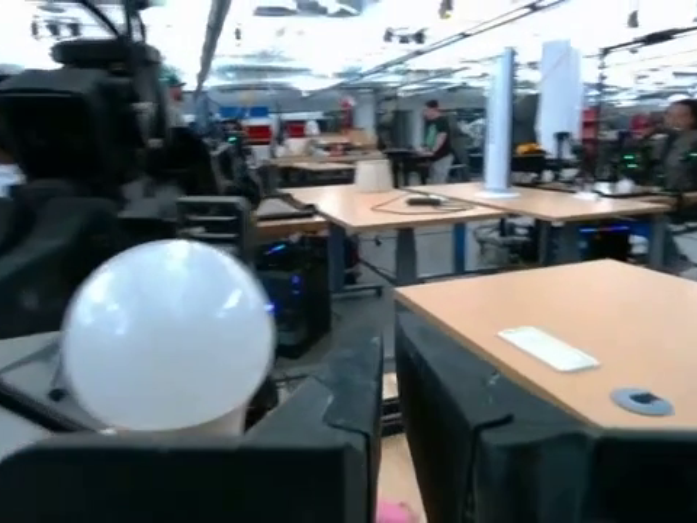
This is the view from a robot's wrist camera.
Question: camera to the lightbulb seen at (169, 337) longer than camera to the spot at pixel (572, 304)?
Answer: No

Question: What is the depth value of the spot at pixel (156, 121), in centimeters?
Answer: 24.5 centimeters, roughly.

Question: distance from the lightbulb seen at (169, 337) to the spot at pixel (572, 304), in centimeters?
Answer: Estimated: 108.1 centimeters.

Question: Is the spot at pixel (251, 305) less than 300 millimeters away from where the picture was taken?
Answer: Yes

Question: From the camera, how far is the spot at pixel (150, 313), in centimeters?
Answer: Approximately 12.6 centimeters.

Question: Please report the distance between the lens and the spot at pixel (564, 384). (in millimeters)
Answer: The depth is 729 millimeters.

